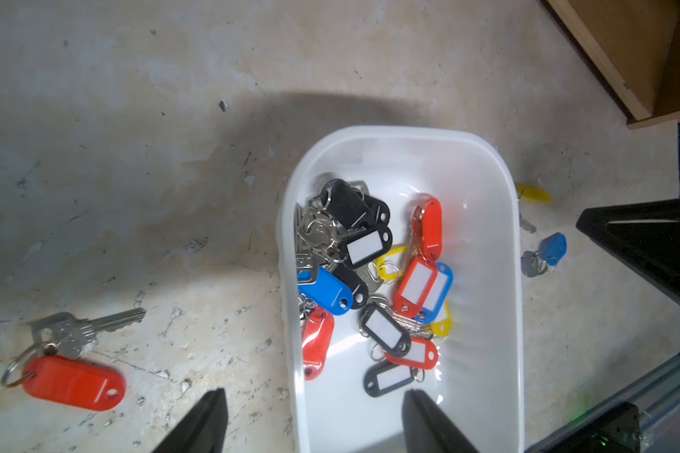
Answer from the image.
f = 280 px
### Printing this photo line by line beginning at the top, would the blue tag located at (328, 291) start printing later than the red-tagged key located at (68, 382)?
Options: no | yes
no

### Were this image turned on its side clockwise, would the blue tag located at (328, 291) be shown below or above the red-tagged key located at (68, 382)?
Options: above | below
below

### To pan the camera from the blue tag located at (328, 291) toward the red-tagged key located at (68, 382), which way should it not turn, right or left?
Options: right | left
right

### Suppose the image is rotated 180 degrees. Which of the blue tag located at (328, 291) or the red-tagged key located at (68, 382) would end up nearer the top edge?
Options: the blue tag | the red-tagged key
the red-tagged key

